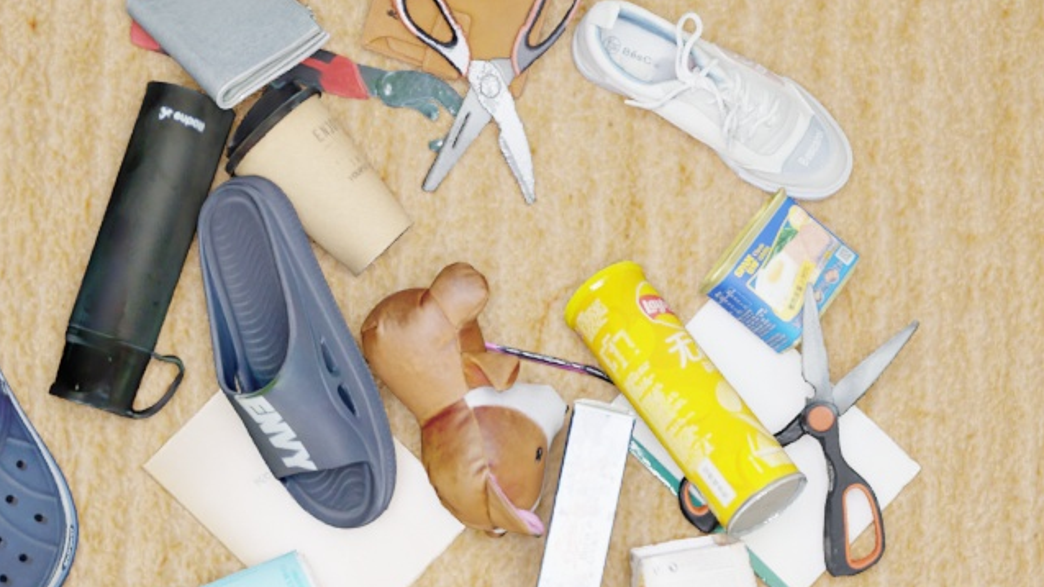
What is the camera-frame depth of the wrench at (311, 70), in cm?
116.1
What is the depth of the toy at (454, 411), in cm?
108.3
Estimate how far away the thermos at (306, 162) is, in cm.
112.0
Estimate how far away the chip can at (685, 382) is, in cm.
109.4
